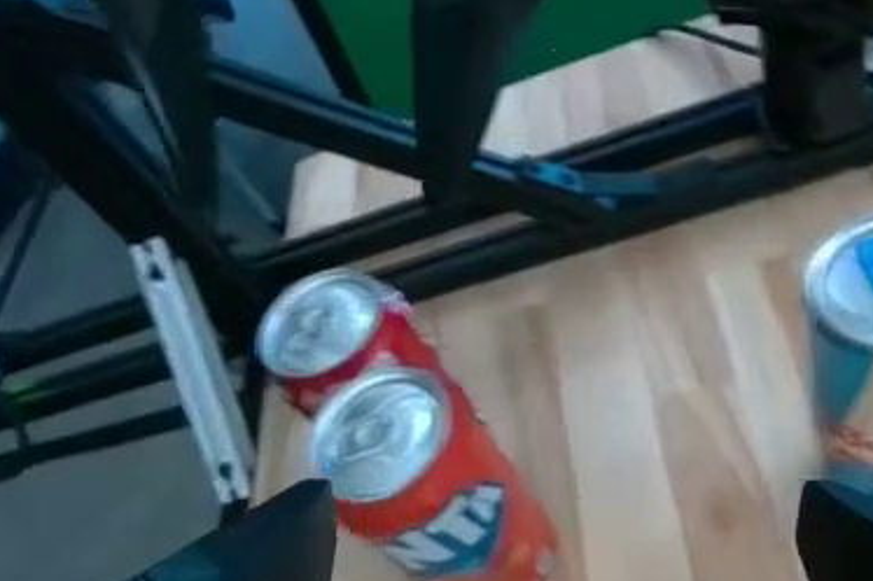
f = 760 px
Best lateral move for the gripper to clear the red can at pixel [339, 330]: right.
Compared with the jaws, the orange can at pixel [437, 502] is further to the left in the image.
